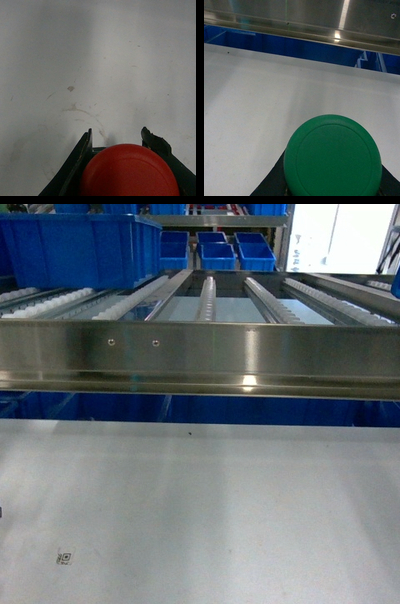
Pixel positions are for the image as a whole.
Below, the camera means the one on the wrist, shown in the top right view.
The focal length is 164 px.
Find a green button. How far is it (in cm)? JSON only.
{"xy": [333, 157], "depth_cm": 6.4}
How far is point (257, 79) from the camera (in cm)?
37.9
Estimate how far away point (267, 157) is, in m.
0.267
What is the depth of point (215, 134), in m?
0.287
